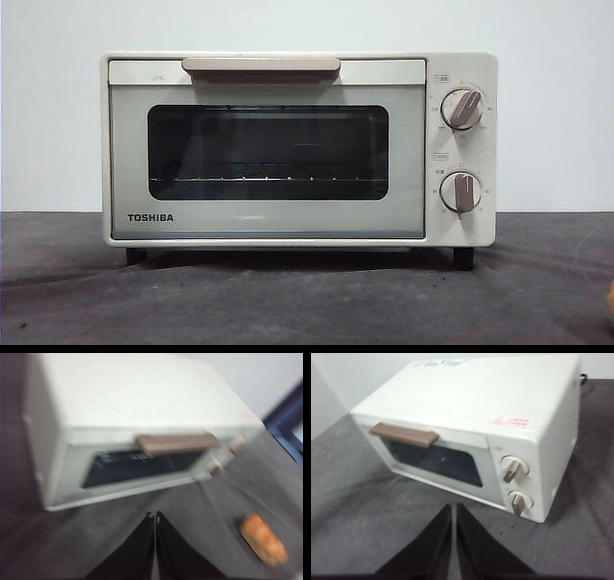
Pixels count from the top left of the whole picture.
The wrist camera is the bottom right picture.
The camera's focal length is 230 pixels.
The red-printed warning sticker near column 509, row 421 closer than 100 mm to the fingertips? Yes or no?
No.
